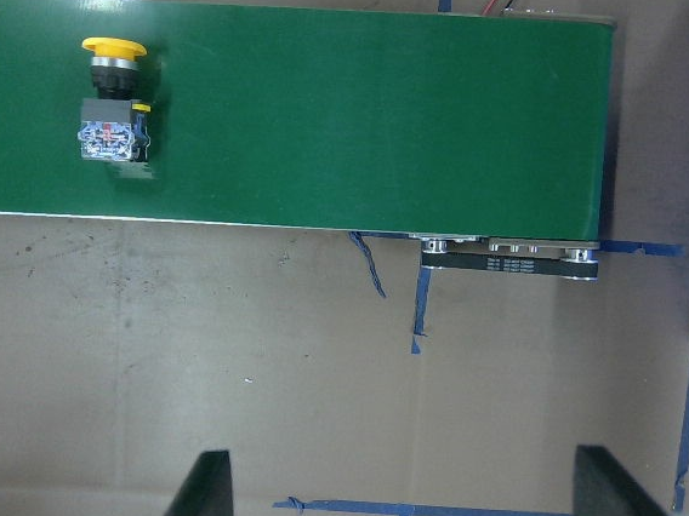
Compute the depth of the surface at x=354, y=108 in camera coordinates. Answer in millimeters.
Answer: around 391 mm
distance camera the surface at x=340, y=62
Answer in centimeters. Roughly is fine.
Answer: around 39 cm
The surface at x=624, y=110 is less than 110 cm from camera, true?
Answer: yes
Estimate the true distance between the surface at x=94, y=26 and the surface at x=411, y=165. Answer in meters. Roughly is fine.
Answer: around 0.24 m
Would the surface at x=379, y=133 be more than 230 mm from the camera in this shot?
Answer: yes
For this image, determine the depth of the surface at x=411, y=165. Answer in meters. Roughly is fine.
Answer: around 0.39 m
